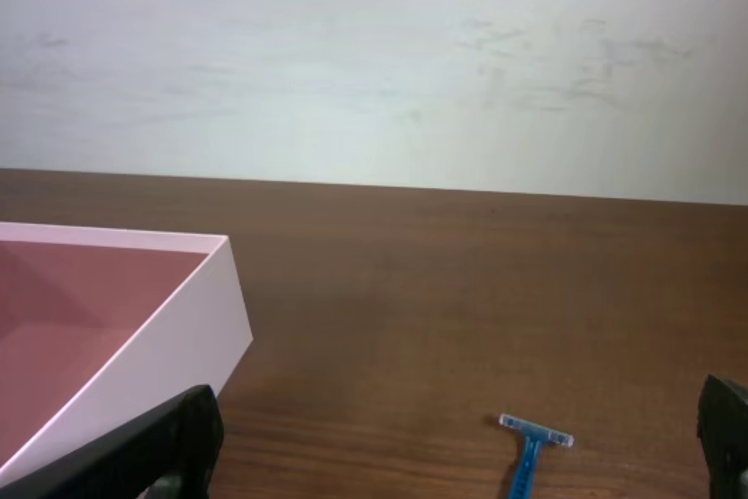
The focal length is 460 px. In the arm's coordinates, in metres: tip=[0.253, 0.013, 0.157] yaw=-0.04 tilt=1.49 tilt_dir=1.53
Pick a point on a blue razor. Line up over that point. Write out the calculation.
Blue razor: pixel (529, 449)
Where the gripper would land: below the image
Error right in the image: about 0.055 m
Error up in the image: about 0.116 m
Image right, in the arm's axes = (cos(yaw), sin(yaw)) = (cos(-0.04), sin(-0.04)) = (0.999, -0.040)
Image up, in the arm's axes = (-sin(yaw), cos(yaw)) = (0.040, 0.999)
Move = error right * image right + error up * image up = 0.055 * (0.999, -0.040) + 0.116 * (0.040, 0.999) = (0.060, 0.114) m
Goal = tip + move = (0.253, 0.013) + (0.060, 0.114) = (0.313, 0.127) m
Length of the move = sqrt(0.060^2 + 0.114^2) = 0.129 m
Lined up to begin with (within 0.02 m)? 0.129 >= 0.02, so no
